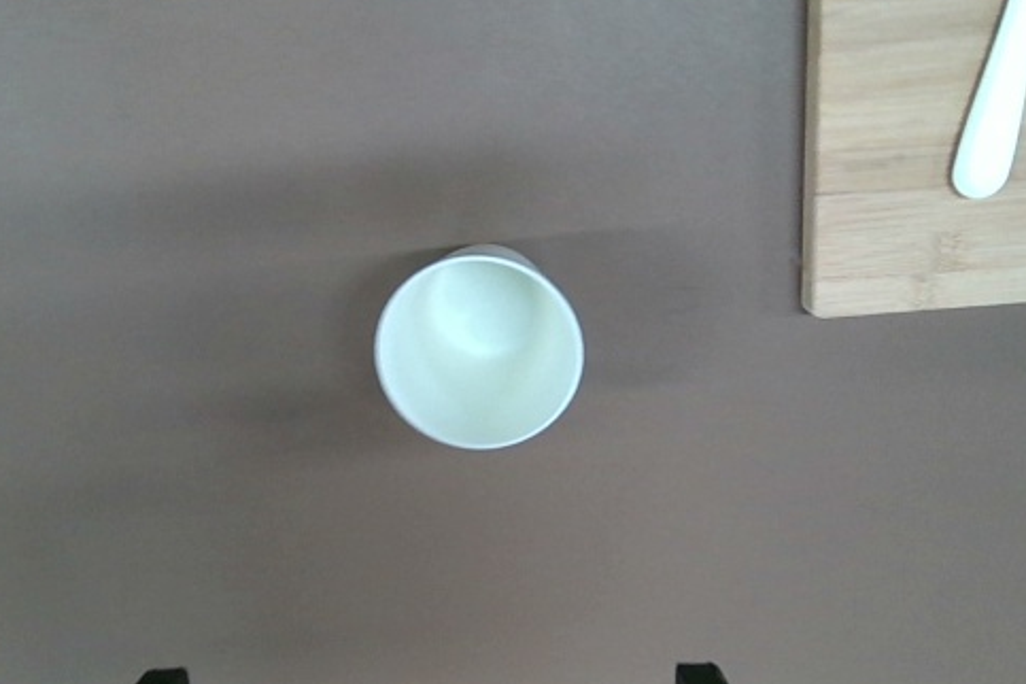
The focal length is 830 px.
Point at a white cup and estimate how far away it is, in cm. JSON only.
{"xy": [479, 353], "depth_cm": 37.6}
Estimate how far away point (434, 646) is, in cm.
44.5
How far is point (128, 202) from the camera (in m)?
0.37
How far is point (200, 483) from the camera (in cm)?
41.6
